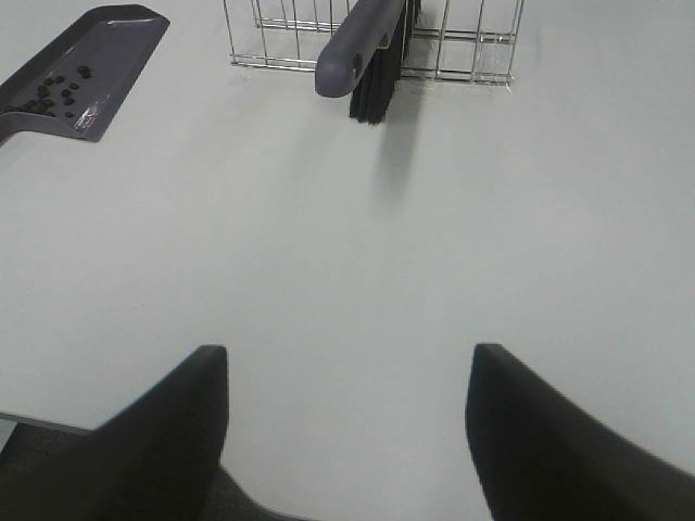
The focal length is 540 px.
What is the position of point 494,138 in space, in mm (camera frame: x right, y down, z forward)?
(138, -97, 512)

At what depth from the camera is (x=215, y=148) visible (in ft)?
1.69

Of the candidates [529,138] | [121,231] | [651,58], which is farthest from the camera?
[651,58]

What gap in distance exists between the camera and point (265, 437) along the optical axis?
13.60 inches

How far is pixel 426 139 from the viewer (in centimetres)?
51.4

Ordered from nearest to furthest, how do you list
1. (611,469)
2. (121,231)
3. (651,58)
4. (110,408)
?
1. (611,469)
2. (110,408)
3. (121,231)
4. (651,58)

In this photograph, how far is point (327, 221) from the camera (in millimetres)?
453

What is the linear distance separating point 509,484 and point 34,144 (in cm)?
55.4

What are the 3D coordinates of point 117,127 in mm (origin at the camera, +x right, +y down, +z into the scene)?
(-225, -112, 536)

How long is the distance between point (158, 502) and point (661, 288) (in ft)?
1.37

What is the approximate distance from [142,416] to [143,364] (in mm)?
318

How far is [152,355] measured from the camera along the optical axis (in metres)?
0.38

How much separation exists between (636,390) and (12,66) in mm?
668

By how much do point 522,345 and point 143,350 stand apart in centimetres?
26.6

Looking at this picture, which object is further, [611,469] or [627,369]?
[627,369]

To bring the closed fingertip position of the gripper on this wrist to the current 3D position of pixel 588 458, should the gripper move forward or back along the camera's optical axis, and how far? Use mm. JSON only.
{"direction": "back", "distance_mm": 46}

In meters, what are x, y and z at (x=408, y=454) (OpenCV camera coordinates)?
(0.038, 0.131, 0.337)

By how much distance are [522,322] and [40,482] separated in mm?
363

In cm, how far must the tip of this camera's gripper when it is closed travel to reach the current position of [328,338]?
26.9

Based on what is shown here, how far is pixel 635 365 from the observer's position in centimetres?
36.9

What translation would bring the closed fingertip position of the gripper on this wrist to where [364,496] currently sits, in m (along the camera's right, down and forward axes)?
(0.009, 0.119, 0.203)

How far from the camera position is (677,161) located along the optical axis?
486mm

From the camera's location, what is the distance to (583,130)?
514mm

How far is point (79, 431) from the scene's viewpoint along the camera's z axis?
0.35 m

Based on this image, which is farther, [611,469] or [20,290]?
[20,290]

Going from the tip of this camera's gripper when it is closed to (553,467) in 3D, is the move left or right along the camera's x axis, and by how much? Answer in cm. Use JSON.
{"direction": "right", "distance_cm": 2.9}

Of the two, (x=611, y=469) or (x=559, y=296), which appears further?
(x=559, y=296)
